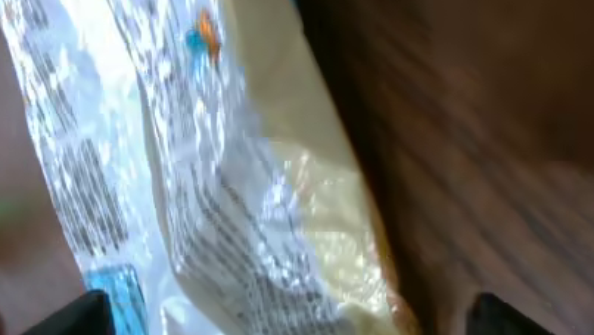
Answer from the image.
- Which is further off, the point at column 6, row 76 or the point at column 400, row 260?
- The point at column 6, row 76
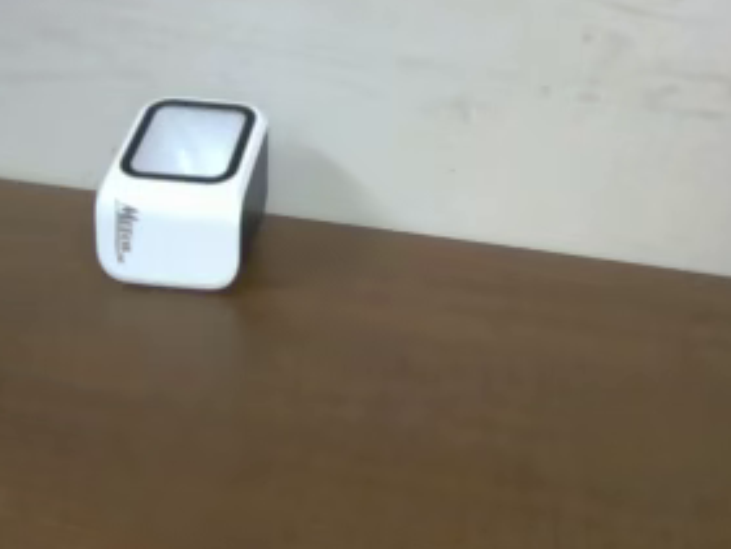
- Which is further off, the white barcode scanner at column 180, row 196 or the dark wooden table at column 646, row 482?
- The white barcode scanner
